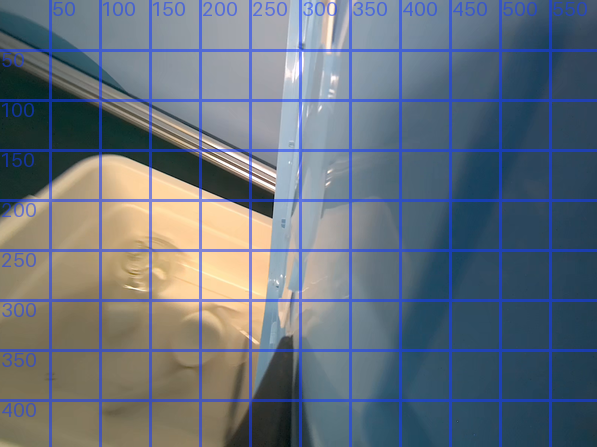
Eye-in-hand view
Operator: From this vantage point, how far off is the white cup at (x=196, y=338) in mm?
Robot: roughly 382 millimetres
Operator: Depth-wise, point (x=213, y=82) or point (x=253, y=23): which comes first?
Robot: point (x=253, y=23)
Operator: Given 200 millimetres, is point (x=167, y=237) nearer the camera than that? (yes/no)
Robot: no
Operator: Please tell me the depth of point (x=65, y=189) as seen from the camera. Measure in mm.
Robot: roughly 272 millimetres
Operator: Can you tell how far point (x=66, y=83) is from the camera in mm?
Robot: roughly 471 millimetres
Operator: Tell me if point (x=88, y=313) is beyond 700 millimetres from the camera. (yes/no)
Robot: no
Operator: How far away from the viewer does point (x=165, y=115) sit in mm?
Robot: roughly 480 millimetres
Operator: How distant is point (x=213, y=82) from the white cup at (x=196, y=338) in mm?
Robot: roughly 381 millimetres
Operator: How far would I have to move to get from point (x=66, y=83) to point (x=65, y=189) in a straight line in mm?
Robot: roughly 340 millimetres
